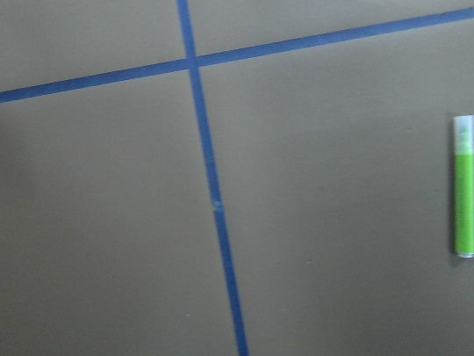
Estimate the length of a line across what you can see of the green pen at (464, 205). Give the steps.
Actual size: about 13.5 cm
Edge pixels: (464, 115), (465, 257)
Size in pixels = sqrt((465 - 464)^2 + (257 - 115)^2) = 142 px
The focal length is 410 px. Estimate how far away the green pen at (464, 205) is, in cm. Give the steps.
Distance from the camera = focal length * actual size / size in pixels = 410 * 13.5 / 142 = 39.0 cm
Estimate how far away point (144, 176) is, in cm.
38.4
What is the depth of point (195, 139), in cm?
38.3
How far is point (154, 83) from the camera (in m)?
0.380
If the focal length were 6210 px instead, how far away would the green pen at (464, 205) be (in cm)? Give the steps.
Distance from the camera = focal length * actual size / size in pixels = 6210 * 13.5 / 142 = 590.4 cm
